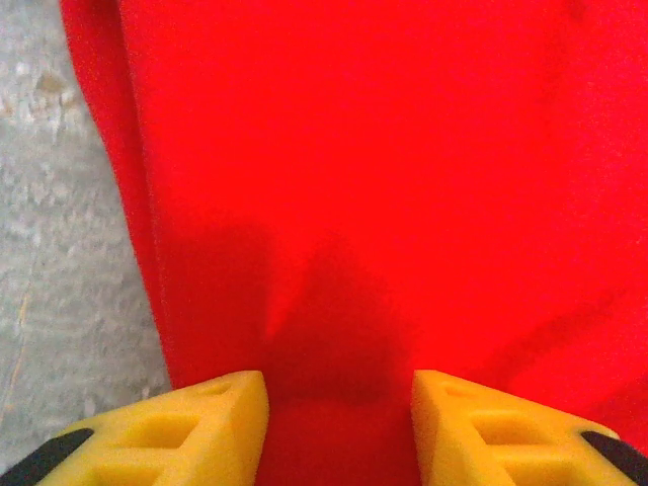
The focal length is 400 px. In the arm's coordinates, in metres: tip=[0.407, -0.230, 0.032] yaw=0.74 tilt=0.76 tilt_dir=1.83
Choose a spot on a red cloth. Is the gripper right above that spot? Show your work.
Red cloth: pixel (375, 191)
Going straight down, the gripper lands at: (334, 393)
Gap right in the image ≈ 0.007 m
Gap up in the image ≈ 0.048 m
Image right, in the arm's axes = (cos(yaw), sin(yaw)) = (cos(0.74), sin(0.74)) = (0.738, 0.674)
Image up, in the arm's axes = (-sin(yaw), cos(yaw)) = (-0.674, 0.738)
Move = gap right * image right + gap up * image up = 0.007 * (0.738, 0.674) + 0.048 * (-0.674, 0.738) = (-0.027, 0.040) m
Goal = tip + move = (0.407, -0.230) + (-0.027, 0.040) = (0.380, -0.190) m
Length of the move = sqrt((-0.027)^2 + 0.040^2) = 0.048 m
Lined up (within 0.02 m)? 0.048 >= 0.02, so no
